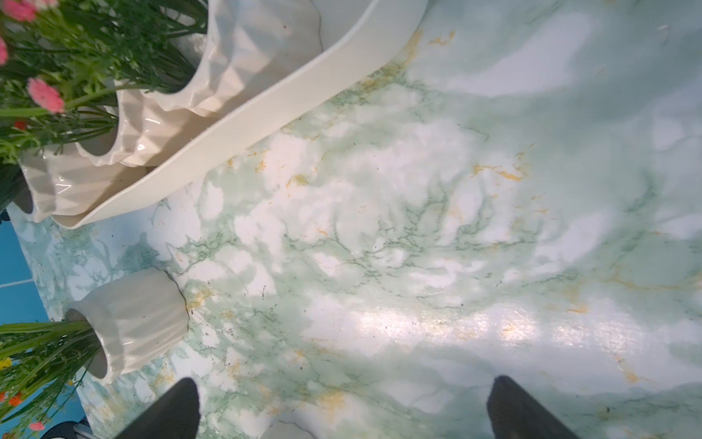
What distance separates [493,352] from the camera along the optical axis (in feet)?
0.66

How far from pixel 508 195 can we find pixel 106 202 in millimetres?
283

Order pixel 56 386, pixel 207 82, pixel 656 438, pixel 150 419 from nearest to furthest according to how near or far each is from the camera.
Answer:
1. pixel 150 419
2. pixel 207 82
3. pixel 656 438
4. pixel 56 386

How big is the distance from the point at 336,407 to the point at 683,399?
8.76 inches

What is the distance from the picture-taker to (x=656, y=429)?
175mm

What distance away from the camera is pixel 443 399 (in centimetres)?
22.3

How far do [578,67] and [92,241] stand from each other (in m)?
0.51

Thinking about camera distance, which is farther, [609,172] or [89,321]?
[89,321]

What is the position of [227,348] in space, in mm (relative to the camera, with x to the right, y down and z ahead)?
(-130, 126, 310)

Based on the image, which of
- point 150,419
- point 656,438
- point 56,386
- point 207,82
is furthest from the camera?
point 56,386

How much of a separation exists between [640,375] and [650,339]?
0.02 m

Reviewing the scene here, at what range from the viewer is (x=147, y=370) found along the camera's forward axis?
386 millimetres

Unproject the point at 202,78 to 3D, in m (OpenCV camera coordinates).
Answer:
(-0.071, -0.062, 0.141)

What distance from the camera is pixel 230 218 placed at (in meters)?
0.27

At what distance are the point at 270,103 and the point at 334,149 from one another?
0.221ft

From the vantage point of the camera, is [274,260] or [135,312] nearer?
[274,260]

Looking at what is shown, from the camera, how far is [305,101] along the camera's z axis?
17.1 cm

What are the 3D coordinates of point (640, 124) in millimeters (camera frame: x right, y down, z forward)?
(136, -42, 150)

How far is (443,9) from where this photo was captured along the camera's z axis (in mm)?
171

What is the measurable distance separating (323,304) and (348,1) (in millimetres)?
201

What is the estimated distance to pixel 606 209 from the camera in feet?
0.53

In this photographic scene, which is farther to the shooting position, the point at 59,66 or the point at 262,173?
the point at 262,173

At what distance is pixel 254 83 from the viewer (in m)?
0.16
